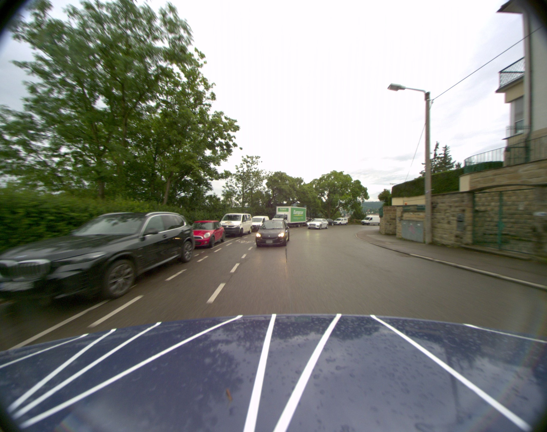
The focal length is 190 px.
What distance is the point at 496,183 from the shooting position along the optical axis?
9.85 m

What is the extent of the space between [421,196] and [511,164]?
35.7 ft

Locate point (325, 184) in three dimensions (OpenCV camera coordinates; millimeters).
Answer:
(11864, -7797, 44358)

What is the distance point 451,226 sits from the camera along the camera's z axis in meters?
9.10

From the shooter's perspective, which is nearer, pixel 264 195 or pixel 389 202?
pixel 389 202

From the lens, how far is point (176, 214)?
13686mm

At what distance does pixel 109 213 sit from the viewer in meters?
8.29

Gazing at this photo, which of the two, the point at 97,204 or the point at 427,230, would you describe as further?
the point at 427,230

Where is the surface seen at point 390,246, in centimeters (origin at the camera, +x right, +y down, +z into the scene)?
(672, 163, 1109)

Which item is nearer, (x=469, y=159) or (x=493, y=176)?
(x=493, y=176)

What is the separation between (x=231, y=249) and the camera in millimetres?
10261

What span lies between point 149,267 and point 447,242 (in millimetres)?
12278

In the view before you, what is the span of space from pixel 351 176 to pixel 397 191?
28.5m

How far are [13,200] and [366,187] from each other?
53.9 meters

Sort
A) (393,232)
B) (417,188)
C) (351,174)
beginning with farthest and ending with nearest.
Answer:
(351,174), (417,188), (393,232)

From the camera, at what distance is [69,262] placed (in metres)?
3.17

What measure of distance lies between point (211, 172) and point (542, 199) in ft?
52.1

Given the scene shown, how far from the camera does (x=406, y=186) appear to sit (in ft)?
71.8

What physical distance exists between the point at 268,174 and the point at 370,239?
23.1m

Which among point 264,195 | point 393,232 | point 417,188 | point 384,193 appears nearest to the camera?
point 393,232

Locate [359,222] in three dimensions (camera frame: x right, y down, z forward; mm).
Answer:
(23660, 1071, 53591)

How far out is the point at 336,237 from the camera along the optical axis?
1727 centimetres

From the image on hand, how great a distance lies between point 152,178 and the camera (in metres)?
14.7
